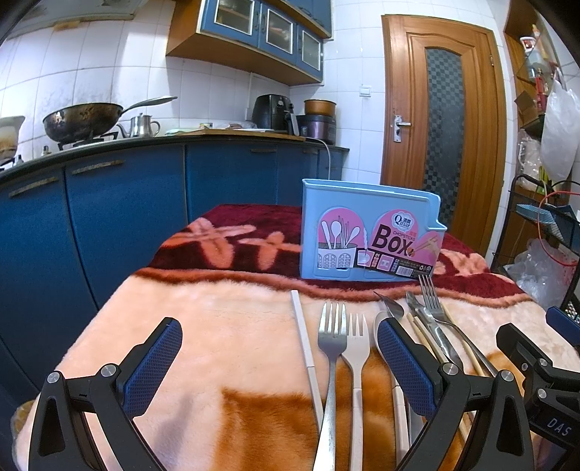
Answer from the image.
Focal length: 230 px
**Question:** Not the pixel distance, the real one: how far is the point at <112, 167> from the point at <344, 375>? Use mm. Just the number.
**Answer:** 665

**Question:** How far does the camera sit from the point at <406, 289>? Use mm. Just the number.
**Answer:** 244

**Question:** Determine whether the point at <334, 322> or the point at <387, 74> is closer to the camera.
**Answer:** point at <334, 322>

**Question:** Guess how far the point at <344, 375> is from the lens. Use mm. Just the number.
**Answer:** 140

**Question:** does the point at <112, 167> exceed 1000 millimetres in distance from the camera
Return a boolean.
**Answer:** False

